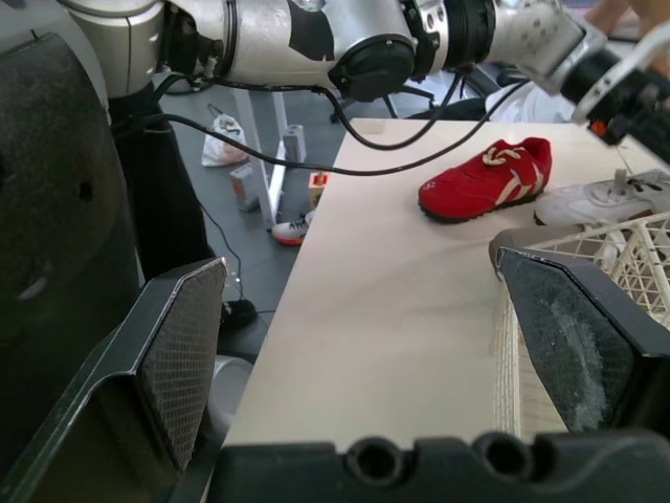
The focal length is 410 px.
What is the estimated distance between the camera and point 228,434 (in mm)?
304

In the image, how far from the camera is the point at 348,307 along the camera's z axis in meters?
0.386

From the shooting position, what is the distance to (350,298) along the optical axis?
1.294 ft

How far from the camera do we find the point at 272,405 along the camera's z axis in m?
0.318

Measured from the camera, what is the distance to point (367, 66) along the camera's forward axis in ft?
0.985

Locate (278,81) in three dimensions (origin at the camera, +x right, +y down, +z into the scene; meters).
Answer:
(-0.043, -0.129, 0.309)

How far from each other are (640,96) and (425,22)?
0.588ft

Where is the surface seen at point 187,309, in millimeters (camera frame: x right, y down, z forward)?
(-28, 11, 77)

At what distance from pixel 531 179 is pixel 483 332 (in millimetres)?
202

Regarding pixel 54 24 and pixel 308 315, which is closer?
pixel 54 24

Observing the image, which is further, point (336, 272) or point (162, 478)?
point (336, 272)

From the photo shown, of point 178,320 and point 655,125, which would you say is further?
point 655,125

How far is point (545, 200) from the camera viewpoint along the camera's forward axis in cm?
44.3

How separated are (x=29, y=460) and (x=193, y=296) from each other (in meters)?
0.037

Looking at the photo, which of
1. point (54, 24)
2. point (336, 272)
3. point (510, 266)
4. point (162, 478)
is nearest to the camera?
point (162, 478)

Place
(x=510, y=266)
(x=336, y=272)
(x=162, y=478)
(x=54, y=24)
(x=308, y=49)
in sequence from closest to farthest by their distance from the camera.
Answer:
(x=162, y=478) → (x=510, y=266) → (x=54, y=24) → (x=308, y=49) → (x=336, y=272)

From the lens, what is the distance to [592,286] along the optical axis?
0.071 meters

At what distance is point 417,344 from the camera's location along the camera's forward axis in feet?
1.149

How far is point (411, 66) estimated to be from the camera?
0.312 m

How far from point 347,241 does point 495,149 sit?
0.209 meters

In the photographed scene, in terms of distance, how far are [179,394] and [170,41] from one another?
0.267 m

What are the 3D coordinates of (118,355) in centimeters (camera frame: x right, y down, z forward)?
(-3.3, 1.6, 6.2)
